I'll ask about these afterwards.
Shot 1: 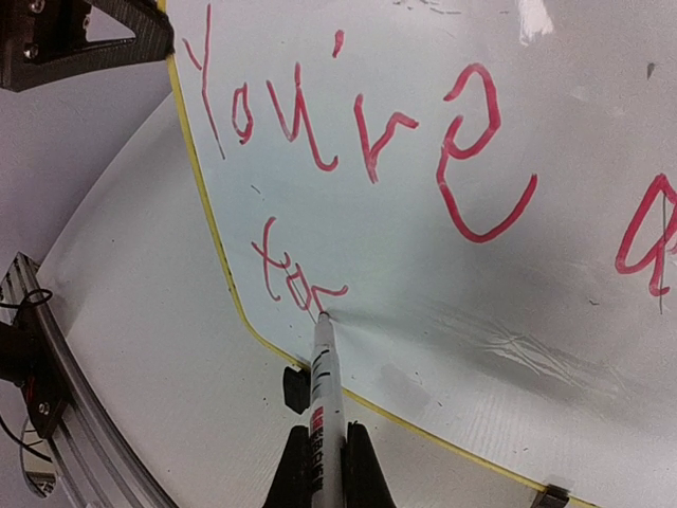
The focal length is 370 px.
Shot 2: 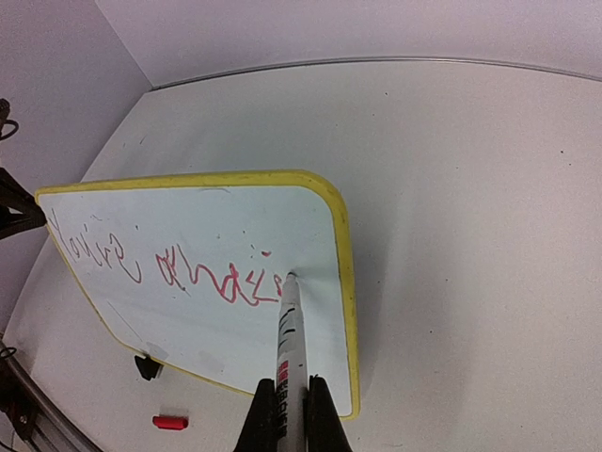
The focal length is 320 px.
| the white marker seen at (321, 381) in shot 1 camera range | 11.0cm |
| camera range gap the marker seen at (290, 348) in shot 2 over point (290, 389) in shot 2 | 2.1cm |
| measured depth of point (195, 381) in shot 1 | 25.5cm |
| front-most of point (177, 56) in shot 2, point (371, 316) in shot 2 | Point (371, 316) in shot 2 |
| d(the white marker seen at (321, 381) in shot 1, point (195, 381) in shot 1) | 18.6cm |
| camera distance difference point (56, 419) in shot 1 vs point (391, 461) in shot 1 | 8.0cm |
